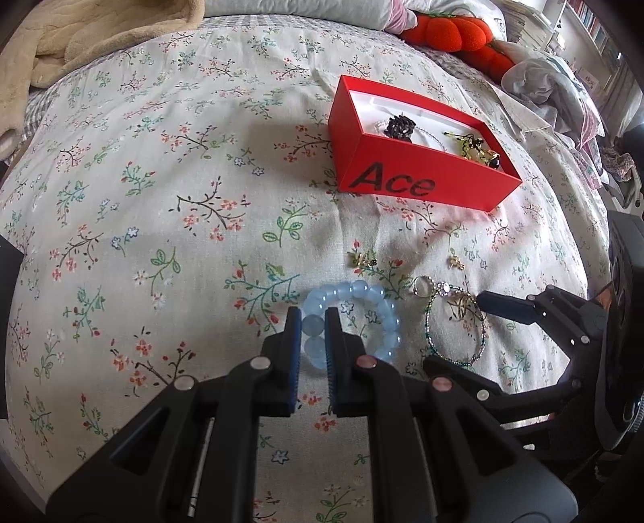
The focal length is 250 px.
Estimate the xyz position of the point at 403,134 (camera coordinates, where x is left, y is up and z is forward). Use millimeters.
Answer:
(-72, 94, 170)

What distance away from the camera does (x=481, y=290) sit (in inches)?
6.60

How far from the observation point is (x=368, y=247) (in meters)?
0.172

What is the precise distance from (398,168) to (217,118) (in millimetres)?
180

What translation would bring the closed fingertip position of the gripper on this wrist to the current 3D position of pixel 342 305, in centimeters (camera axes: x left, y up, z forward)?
(-2.0, 0.2, 2.2)

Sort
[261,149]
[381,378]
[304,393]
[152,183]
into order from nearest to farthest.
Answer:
[381,378], [304,393], [152,183], [261,149]

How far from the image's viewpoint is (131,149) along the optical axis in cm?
17.7

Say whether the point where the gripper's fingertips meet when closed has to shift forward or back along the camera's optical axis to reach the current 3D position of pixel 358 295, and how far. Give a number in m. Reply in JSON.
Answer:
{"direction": "forward", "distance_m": 0.024}

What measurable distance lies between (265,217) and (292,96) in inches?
6.55

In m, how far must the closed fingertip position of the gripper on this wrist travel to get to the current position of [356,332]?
0.035

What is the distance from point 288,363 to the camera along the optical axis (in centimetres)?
7.9

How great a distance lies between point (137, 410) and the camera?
0.312 feet

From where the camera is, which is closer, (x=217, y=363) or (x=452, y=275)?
(x=217, y=363)

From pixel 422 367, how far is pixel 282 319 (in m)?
0.093

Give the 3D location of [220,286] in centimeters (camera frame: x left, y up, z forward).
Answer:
(5.5, -2.0, 14.3)

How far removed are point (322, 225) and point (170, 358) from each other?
13.3 centimetres

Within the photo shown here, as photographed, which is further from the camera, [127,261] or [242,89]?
[242,89]

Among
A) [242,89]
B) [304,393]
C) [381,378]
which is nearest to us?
[381,378]

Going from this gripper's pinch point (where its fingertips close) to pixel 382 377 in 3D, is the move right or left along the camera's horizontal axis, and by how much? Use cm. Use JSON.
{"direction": "right", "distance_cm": 2.3}

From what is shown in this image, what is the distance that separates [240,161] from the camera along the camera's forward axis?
0.609 feet

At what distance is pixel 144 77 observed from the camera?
25.9 cm

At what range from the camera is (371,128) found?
0.569 feet

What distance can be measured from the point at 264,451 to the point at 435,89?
21.29 inches

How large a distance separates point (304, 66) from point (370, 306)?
0.357 meters

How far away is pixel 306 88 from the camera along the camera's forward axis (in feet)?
0.847

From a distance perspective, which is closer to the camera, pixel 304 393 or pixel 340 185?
pixel 304 393

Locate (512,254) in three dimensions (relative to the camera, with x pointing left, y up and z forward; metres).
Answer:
(-0.205, -0.001, 0.191)
